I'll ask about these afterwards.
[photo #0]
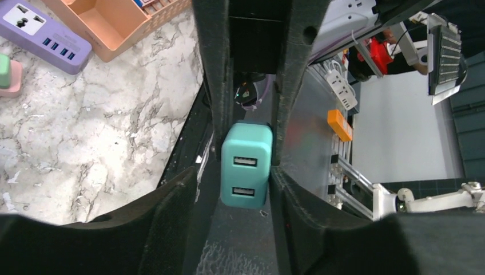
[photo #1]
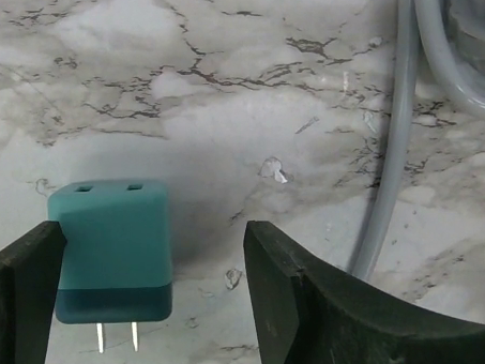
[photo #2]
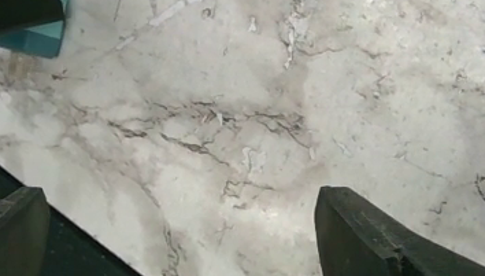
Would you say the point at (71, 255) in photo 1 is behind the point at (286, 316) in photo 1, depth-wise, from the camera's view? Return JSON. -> {"value": true}
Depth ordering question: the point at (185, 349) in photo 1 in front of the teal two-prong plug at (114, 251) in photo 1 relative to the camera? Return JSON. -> {"value": false}
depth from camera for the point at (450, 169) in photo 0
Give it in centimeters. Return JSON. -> {"value_cm": 196.9}
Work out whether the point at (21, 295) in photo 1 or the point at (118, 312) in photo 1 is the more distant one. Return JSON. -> {"value": "point at (118, 312) in photo 1"}
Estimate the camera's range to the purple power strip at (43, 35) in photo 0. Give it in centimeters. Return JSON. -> {"value_cm": 34.1}
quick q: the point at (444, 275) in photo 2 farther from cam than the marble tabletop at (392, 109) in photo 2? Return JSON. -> {"value": false}
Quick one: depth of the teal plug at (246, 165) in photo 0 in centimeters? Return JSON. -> {"value_cm": 13.2}
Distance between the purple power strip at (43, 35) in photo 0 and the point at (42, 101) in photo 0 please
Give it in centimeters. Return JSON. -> {"value_cm": 9.1}
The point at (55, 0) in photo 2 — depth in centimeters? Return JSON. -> {"value_cm": 35.1}
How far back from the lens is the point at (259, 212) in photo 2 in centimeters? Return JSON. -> {"value_cm": 29.6}
